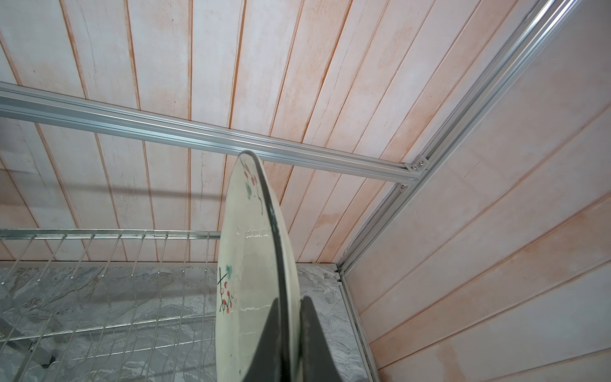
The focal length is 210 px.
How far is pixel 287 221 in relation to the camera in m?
0.567

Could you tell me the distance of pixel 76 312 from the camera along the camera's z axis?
434 millimetres

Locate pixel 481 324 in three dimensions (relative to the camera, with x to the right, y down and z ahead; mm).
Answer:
(338, 226, 376)

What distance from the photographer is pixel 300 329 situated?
0.074 metres

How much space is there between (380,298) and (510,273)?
309mm

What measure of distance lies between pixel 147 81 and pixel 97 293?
44.5 cm

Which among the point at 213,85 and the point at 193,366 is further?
the point at 193,366

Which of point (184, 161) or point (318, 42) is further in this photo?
point (184, 161)

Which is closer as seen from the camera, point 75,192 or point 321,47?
point 321,47

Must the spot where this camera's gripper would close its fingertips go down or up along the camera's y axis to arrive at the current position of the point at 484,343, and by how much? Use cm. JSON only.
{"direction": "down", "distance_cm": 20.3}

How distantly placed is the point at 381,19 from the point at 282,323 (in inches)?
15.51

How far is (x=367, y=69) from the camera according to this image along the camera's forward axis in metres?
0.357

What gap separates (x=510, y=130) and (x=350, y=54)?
11.78 inches

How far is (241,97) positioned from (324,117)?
6.01 inches

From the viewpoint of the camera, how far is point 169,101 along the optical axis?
0.343m

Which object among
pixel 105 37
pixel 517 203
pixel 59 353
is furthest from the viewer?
pixel 59 353

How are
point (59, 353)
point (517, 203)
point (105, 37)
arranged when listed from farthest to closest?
point (59, 353)
point (517, 203)
point (105, 37)

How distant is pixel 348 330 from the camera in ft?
1.875

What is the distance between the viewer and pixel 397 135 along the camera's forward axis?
17.64 inches

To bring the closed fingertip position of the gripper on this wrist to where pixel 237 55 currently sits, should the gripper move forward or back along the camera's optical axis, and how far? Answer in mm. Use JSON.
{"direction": "forward", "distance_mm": 225}

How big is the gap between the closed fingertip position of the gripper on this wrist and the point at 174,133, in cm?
32.4

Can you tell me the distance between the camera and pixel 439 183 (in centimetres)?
46.4

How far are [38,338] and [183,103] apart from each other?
0.487 meters

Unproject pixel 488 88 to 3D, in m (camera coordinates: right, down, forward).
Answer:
(0.342, -0.160, 0.368)

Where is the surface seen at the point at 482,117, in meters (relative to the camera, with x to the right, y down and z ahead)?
(0.360, -0.122, 0.399)

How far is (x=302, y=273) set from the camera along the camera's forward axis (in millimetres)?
648

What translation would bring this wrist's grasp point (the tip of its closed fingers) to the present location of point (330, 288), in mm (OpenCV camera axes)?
(121, 235, 547)
